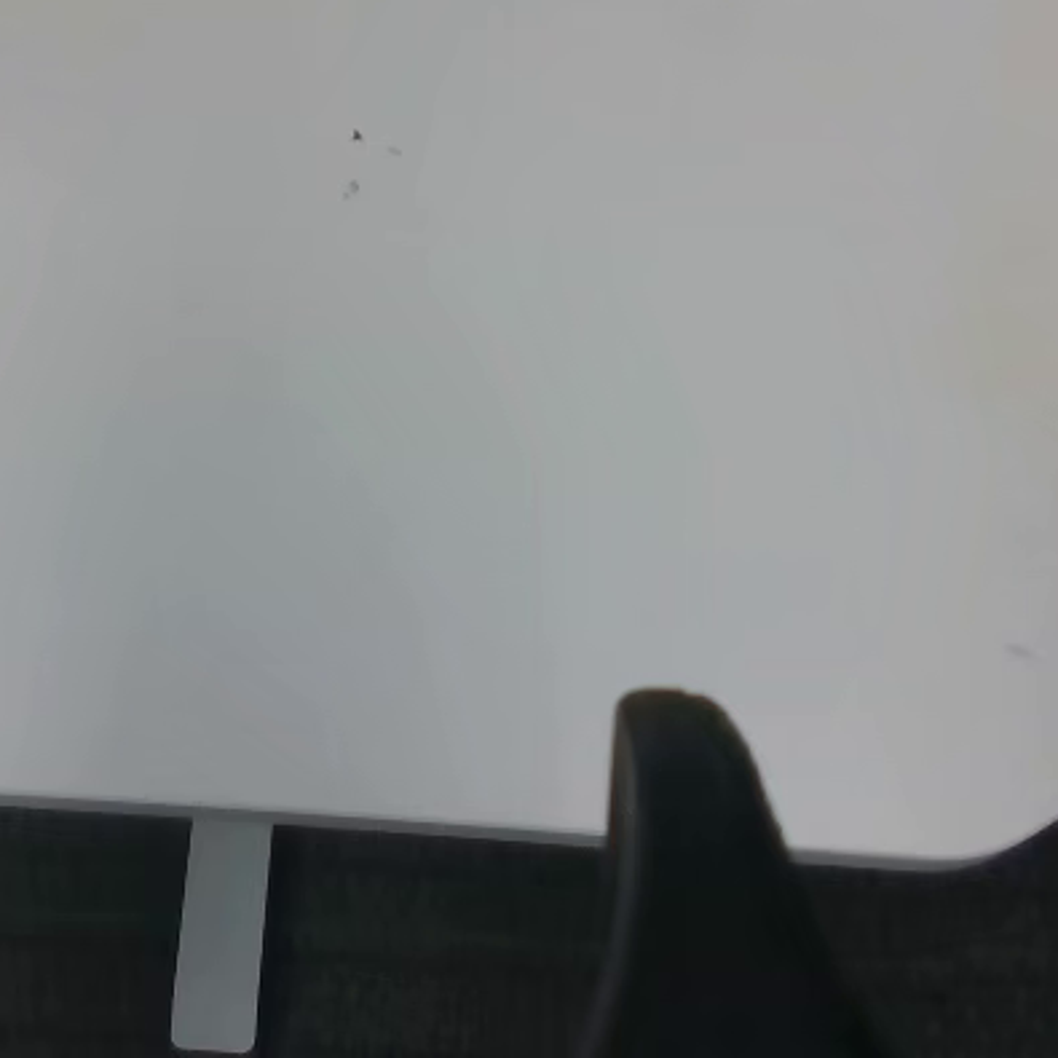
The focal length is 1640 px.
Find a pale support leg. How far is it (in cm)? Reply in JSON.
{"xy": [218, 970], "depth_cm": 130.9}
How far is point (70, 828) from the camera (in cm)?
137.0
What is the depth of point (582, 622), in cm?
49.5
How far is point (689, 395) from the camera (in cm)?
52.8
